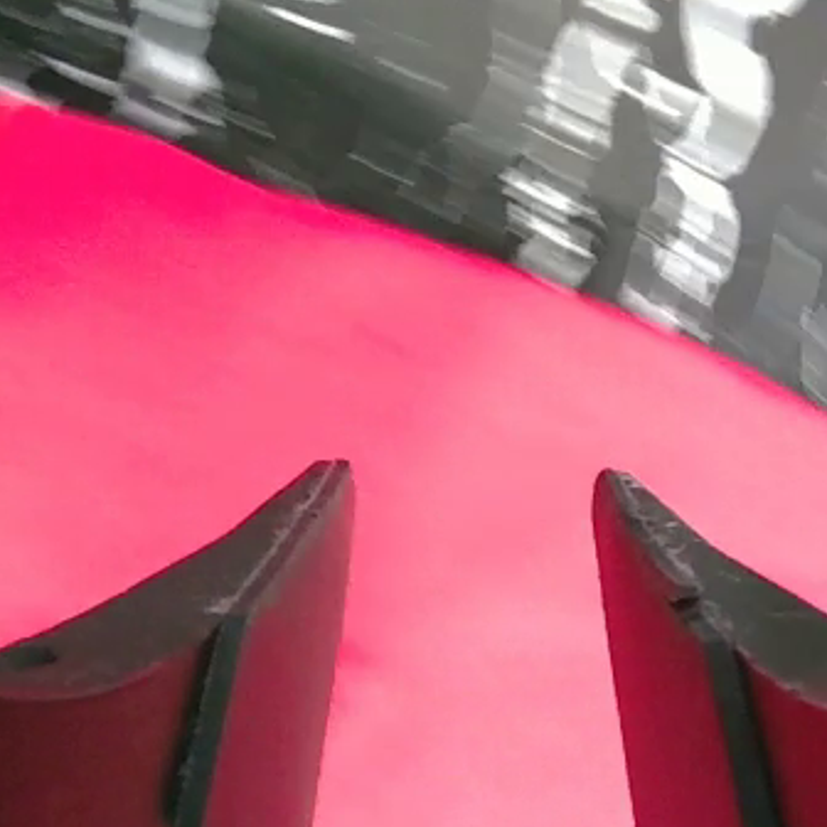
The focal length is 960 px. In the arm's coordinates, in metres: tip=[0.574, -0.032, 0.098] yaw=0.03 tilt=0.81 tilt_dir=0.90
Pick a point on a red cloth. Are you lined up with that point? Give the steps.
Red cloth: pixel (124, 343)
Going straight down, the gripper lands at: (288, 383)
Error right in the image ≈ -0.033 m
Error up in the image ≈ 0.013 m
Image right, in the arm's axes = (cos(yaw), sin(yaw)) = (cos(0.03), sin(0.03)) = (1.000, 0.030)
Image up, in the arm's axes = (-sin(yaw), cos(yaw)) = (-0.030, 1.000)
Move = error right × image right + error up × image up = -0.033 × (1.000, 0.030) + 0.013 × (-0.030, 1.000) = (-0.033, 0.012) m
Goal = tip + move = (0.574, -0.032) + (-0.033, 0.012) = (0.541, -0.020) m
Length of the move = √((-0.033)² + 0.012²) = 0.035 m
Lined up (within 0.02 m)? 0.035 ≥ 0.02, so no
